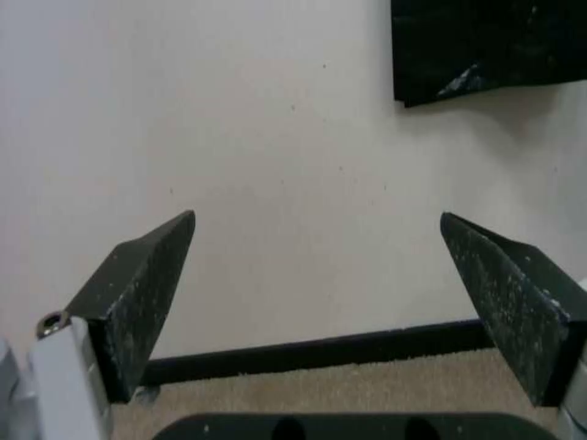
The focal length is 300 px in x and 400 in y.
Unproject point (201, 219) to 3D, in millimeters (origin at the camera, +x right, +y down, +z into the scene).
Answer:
(-180, -6, 596)

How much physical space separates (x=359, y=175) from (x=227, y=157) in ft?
0.80

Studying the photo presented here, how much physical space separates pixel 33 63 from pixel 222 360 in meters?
0.57

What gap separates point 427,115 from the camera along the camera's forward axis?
495 millimetres

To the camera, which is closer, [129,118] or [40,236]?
[129,118]

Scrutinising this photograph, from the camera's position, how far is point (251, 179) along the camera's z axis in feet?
1.84

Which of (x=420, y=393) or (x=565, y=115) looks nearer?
(x=565, y=115)

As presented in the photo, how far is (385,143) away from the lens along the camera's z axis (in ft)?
1.69

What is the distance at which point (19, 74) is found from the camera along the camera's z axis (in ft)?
1.80

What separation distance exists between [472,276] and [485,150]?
487 millimetres

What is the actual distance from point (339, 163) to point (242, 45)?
0.725 feet

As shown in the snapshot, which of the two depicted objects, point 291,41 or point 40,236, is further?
point 40,236

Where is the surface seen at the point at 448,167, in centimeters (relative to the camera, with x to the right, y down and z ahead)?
(27.1, -7.2, 51.5)

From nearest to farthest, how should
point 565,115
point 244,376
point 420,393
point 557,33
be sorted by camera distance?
point 557,33, point 565,115, point 420,393, point 244,376

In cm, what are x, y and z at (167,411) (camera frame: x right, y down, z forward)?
(-28.6, 32.6, 68.6)

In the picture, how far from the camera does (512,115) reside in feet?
1.57

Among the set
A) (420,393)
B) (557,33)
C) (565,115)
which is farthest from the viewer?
(420,393)

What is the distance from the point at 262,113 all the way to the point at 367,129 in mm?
184

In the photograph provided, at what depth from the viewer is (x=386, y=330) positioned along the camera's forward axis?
0.63 meters

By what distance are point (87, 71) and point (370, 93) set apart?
0.50 metres

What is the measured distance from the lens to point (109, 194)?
60.4 centimetres

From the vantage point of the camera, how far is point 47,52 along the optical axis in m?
0.53

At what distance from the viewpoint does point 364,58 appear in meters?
0.48
